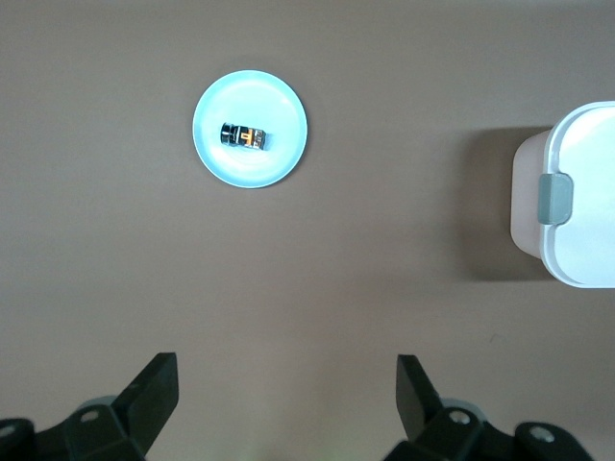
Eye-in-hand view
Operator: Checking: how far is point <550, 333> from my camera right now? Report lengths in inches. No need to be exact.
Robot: 26 in.
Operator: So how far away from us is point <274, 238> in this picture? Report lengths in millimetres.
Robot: 640 mm.
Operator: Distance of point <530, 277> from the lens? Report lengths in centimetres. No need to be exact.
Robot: 64 cm.
